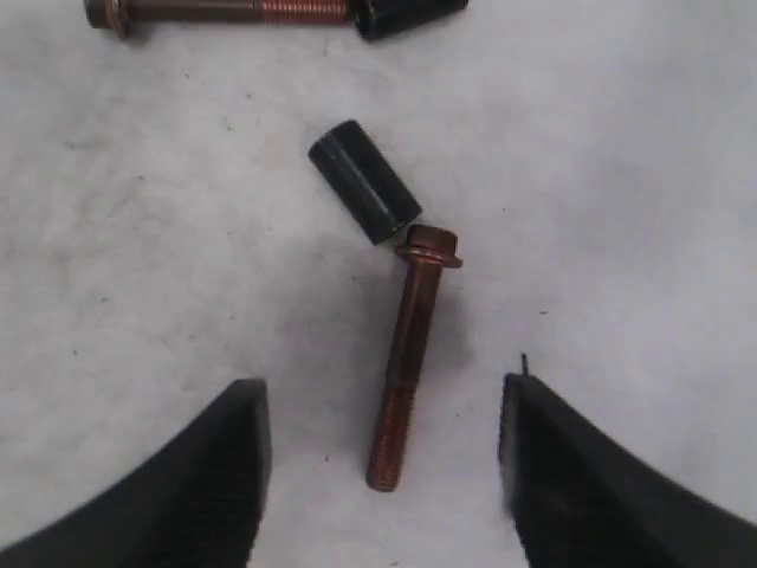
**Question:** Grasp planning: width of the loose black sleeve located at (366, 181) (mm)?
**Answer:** That'd be about 17 millimeters.

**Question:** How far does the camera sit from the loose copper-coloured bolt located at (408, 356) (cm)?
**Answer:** Its depth is about 16.3 centimeters.

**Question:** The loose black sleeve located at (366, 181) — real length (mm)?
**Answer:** It measures roughly 34 millimeters.

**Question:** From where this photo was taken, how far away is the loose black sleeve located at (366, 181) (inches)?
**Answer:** That's 6.3 inches.

